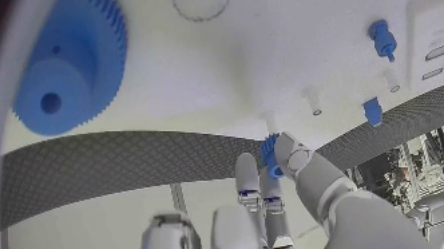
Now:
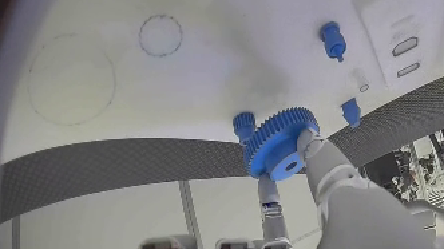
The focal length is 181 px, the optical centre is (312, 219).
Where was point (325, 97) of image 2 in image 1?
[350, 95]
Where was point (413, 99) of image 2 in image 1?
[424, 100]
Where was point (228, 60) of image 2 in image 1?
[272, 42]
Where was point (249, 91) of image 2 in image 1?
[283, 82]
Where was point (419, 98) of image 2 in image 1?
[429, 99]
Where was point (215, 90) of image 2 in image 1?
[249, 76]
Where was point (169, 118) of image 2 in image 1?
[187, 106]
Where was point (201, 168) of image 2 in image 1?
[209, 168]
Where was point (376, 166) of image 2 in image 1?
[369, 165]
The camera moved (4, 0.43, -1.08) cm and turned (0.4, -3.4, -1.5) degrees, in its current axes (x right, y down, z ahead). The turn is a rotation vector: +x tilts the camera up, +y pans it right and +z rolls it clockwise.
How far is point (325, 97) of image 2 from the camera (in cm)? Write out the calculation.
In image 1: (350, 95)
Lens distortion: too large to triangulate
Depth by eye ≈ 17.7 cm
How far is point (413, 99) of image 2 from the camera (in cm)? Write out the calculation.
In image 1: (424, 100)
Lens distortion: too large to triangulate
Depth by eye ≈ 24.1 cm
